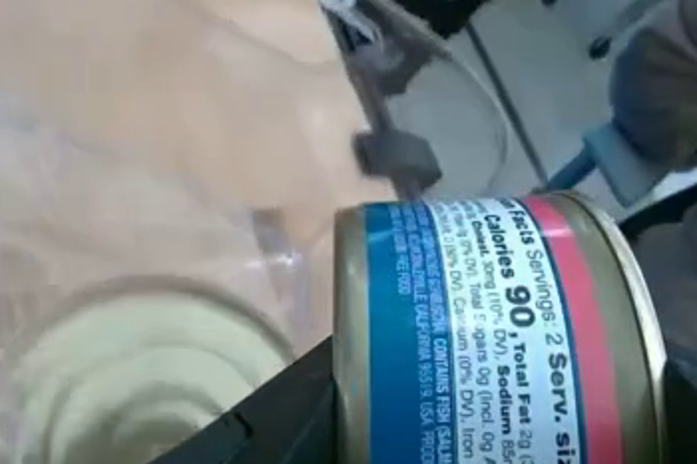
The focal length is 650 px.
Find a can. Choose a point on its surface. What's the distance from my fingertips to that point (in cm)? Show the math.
Where the fingertips would meet: pixel (485, 349), depth ≈ 11.0 cm
Can: pixel (496, 341), depth ≈ 8.4 cm
Forward = object depth - fingertip depth = 8.4 - 11.0 = -2.6 cm
Right of the fingertips ≈ -0.1 cm
Down from the fingertips ≈ -0.5 cm
Distance = sqrt(forward^2 + right^2 + down^2) = sqrt((-2.6)^2 + (-0.1)^2 + (-0.5)^2) = 2.6 cm
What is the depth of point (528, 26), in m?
2.60
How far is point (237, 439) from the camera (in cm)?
6.8
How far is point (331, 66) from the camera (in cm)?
35.3
